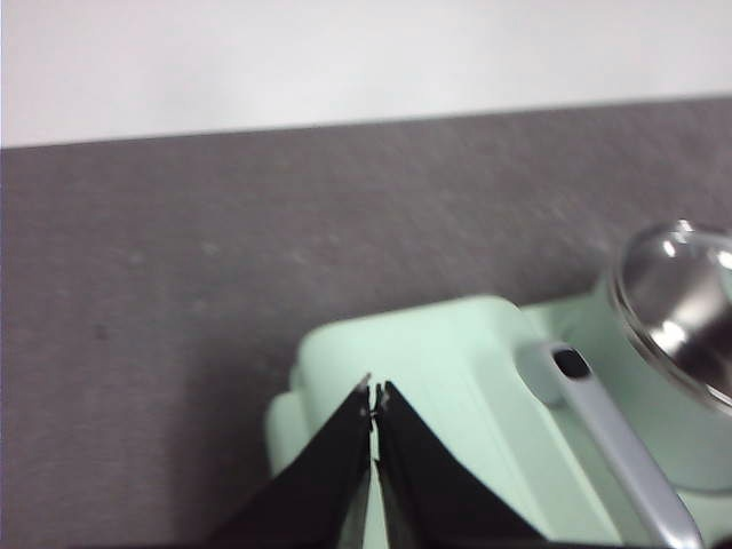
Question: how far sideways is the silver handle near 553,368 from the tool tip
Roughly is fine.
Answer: Right 101 mm.

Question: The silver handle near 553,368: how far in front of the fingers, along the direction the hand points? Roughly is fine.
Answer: Around 154 mm.

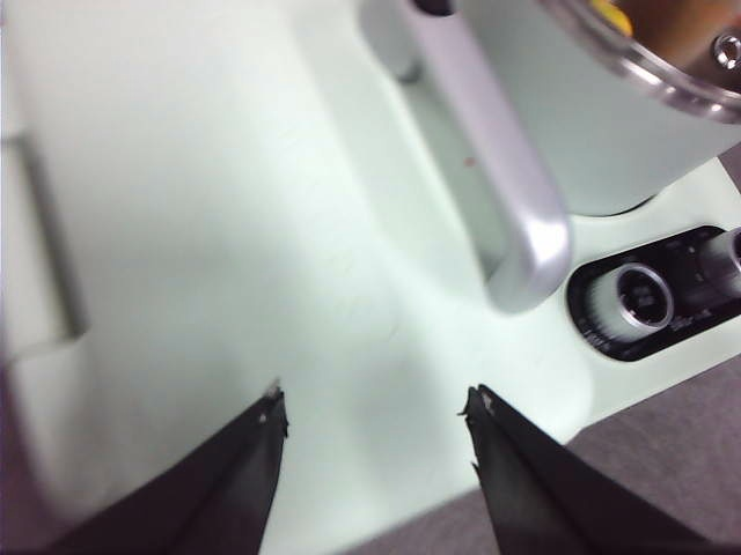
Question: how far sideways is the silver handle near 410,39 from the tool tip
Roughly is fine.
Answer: Right 11 mm.

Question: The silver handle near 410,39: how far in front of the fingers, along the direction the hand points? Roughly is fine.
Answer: Around 111 mm.

